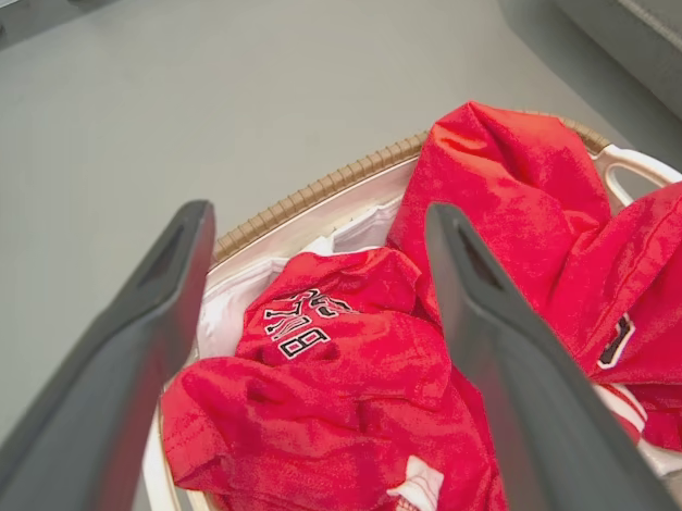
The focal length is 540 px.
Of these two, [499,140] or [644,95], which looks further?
[644,95]

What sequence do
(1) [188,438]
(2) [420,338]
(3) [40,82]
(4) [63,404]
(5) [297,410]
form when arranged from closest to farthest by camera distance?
(4) [63,404]
(1) [188,438]
(5) [297,410]
(2) [420,338]
(3) [40,82]

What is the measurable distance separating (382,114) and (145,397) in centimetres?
45.3

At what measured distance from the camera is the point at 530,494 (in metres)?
0.07

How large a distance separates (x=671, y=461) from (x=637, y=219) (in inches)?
5.26

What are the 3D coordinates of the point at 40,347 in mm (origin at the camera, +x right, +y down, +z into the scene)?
(-235, 72, 409)

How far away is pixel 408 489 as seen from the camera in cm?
26.6

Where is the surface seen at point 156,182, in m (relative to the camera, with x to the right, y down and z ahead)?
(-0.166, -0.067, 0.464)

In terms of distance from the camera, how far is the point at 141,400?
0.07 meters

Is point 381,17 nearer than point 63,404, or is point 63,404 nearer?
point 63,404

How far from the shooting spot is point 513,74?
51.7cm

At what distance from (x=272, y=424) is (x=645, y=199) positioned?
0.22m

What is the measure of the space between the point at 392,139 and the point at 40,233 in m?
0.33

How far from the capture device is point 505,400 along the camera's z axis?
0.247 feet

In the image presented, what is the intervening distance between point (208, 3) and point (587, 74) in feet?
1.32

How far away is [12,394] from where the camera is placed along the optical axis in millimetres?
396

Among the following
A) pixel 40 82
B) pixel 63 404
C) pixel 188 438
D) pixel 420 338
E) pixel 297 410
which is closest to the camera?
pixel 63 404

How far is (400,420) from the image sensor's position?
285mm

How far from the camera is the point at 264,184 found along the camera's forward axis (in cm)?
46.6

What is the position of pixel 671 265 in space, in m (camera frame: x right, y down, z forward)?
(0.163, 0.004, 0.271)

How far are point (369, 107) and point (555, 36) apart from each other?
215 mm

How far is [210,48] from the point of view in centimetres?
52.1

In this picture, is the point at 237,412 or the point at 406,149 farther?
the point at 406,149
